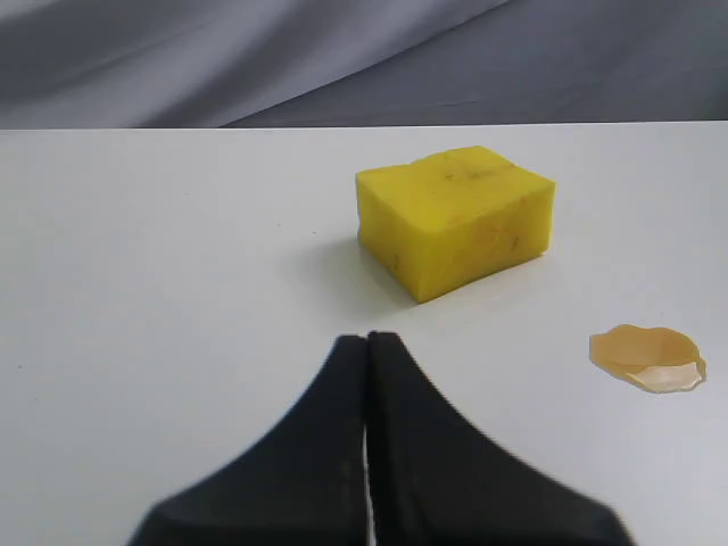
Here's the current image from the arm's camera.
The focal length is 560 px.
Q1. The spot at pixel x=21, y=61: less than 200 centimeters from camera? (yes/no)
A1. yes

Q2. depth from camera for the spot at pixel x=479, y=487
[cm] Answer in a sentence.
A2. The spot at pixel x=479, y=487 appears at a camera distance of 6.1 centimeters.

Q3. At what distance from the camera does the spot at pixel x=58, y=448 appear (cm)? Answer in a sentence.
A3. Looking through the camera, the spot at pixel x=58, y=448 is about 31.3 centimeters away.

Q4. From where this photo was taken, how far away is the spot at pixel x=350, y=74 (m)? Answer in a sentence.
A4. The depth of the spot at pixel x=350, y=74 is 1.136 meters.

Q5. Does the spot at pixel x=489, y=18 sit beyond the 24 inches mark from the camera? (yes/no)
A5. yes

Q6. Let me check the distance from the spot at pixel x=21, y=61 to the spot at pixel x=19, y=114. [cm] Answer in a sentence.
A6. Between the spot at pixel x=21, y=61 and the spot at pixel x=19, y=114, the distance is 11.0 centimeters.

